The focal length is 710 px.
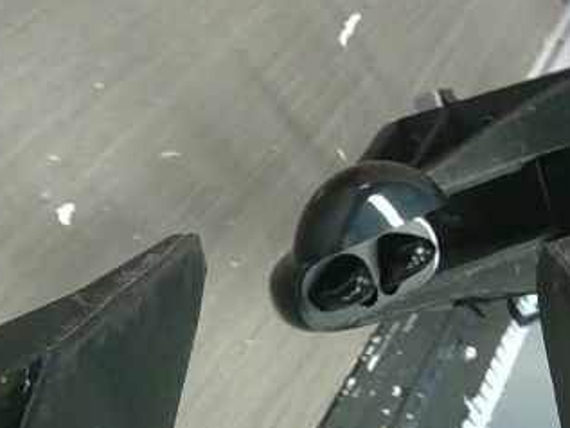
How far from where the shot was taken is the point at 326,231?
0.552 feet

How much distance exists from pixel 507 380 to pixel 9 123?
1.303ft

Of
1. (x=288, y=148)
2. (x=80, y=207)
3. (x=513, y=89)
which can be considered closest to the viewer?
(x=513, y=89)

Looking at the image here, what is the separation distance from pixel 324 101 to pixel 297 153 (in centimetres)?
4.4

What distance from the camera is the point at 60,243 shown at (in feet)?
1.144

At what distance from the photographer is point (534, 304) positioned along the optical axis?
1.882 feet

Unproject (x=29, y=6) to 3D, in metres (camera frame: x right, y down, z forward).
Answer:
(-0.122, -0.101, 0.352)

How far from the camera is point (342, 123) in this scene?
1.534 ft

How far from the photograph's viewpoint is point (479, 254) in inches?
8.43

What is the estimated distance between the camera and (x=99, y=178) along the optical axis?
1.193 feet

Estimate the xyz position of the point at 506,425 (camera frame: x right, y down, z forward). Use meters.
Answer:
(0.169, 0.161, 0.530)

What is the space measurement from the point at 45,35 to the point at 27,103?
1.43 inches

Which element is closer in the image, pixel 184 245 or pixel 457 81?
pixel 184 245

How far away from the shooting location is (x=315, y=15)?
46.4cm

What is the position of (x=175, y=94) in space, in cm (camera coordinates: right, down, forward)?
(-5.9, -6.6, 39.5)

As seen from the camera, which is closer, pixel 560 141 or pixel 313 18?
pixel 560 141

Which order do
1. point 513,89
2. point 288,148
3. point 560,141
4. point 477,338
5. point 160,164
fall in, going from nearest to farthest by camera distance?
point 560,141 → point 513,89 → point 160,164 → point 288,148 → point 477,338

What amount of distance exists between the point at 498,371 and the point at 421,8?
0.944 ft

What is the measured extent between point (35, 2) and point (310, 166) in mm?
181

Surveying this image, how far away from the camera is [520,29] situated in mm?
618

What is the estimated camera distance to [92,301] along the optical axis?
108 mm
